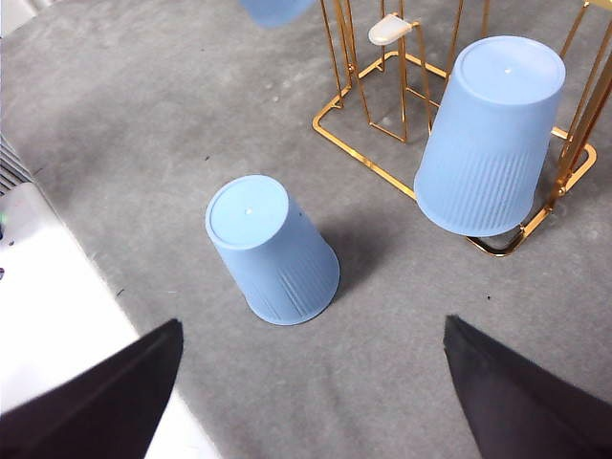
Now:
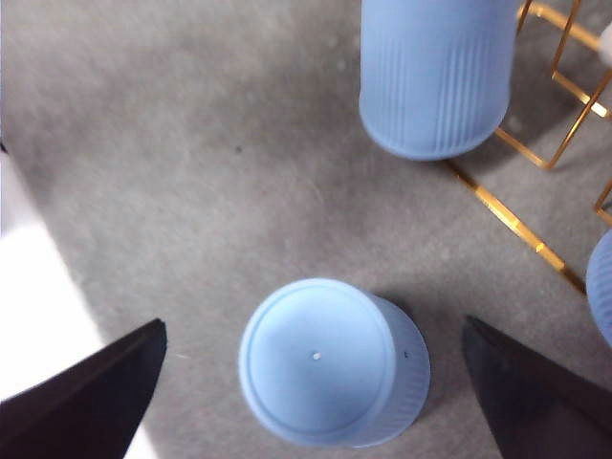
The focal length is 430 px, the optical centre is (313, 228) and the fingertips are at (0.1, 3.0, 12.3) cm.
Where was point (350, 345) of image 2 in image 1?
[266, 203]
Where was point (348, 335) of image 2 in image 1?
[265, 199]
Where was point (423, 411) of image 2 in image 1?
[336, 294]
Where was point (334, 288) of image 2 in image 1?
[259, 181]
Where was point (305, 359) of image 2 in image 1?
[242, 213]
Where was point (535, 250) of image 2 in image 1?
[402, 191]
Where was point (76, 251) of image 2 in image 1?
[90, 237]
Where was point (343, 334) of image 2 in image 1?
[263, 199]
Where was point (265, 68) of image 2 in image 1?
[223, 106]
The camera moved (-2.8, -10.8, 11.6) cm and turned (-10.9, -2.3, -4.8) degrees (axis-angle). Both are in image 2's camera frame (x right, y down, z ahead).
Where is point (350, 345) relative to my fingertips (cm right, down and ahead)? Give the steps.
In image 1: (266, 203)
Lens distortion: small
With the camera's turn undone = (266, 203) rotated by (10.9, 2.3, 4.8) degrees = (288, 116)
Parallax in y = 116 - 345 = -229 px
Pixels from centre = 116 - 228 = -112 px
Depth = (focal length × move down - pixels from centre × move ahead) / parallax = (430 × (-10.8) - (-112) × 11.6) / (-229) = (-4644 - (-1299.2)) / (-229) = -3344.8 / (-229) = 14.6 cm
Right of the camera = (x - centre x) × depth / focal length = (350 - 313) × 14.6 / 430 = 1.3 cm
Down from the camera = (y - centre y) × depth / focal length = (345 - 228) × 14.6 / 430 = 4.0 cm
Offset = (right, down, depth) - fingertips = (1.3, 4.0, 14.6) - (0.1, 3.0, 12.3) = (1.2, 1.0, 2.3) cm
Between the fingers? no
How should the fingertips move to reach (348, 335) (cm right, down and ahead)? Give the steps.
In image 1: (265, 199)
Lens distortion: small
With the camera's turn undone = (265, 199) rotated by (10.9, 2.3, 4.8) degrees = (287, 112)
Parallax in y = 112 - 335 = -223 px
Pixels from centre = 112 - 228 = -116 px
Depth = (focal length × move down - pixels from centre × move ahead) / parallax = (430 × (-10.8) - (-116) × 11.6) / (-223) = (-4644 - (-1345.6)) / (-223) = -3298.4 / (-223) = 14.8 cm
Right of the camera = (x - centre x) × depth / focal length = (348 - 313) × 14.8 / 430 = 1.2 cm
Down from the camera = (y - centre y) × depth / focal length = (335 - 228) × 14.8 / 430 = 3.7 cm
Offset = (right, down, depth) - fingertips = (1.2, 3.7, 14.8) - (0.1, 3.0, 12.3) = (1.1, 0.7, 2.5) cm
Between the fingers? no
